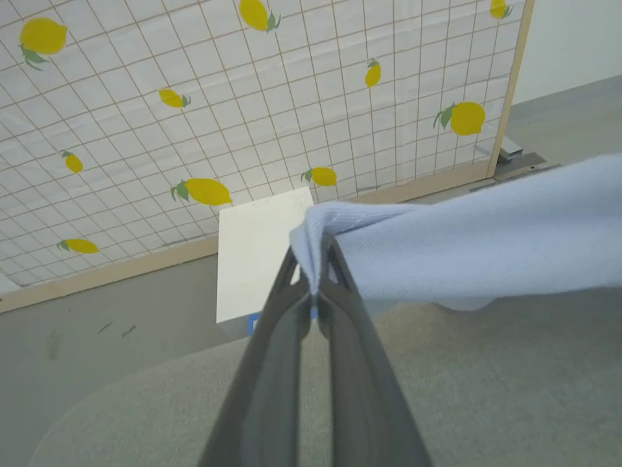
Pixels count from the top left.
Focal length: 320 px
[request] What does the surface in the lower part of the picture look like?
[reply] It is a plain grey surface with a slightly speckled look.
[request] what's the real distance the surface at <500, 108> to the lemon-print screen at <210, 97>
Tell me briefly.
[reply] 61cm
[request] Which of the surface at <500, 108> and the lemon-print screen at <210, 97> is at the greater distance from the camera? Answer in a sentence.
[reply] The surface at <500, 108> is deeper.
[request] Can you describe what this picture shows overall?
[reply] A dark two-fingered gripper reaches in from the bottom and holds part of a pale blue-white cloth that stretches off to the right. Behind it are a white box-like object and a white panel with a grid pattern and yellow lemons, edged with a light wooden-looking strip.
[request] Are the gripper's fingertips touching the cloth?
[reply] Yes, they are pinching it.
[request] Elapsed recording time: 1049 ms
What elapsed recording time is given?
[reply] 1049 ms
[request] Find the distance between the surface at <209, 239> and the camera. Tell me briefly.
[reply] Looks like 79cm.
